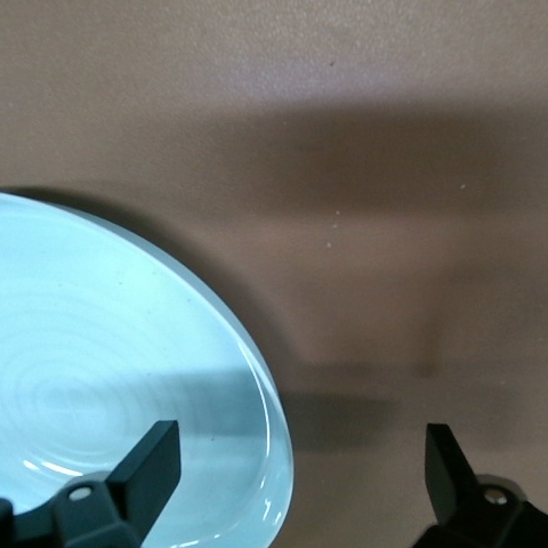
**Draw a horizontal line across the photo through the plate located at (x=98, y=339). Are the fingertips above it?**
no

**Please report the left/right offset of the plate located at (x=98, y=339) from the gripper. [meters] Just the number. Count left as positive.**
0.078

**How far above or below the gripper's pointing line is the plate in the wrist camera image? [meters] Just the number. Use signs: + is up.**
0.036

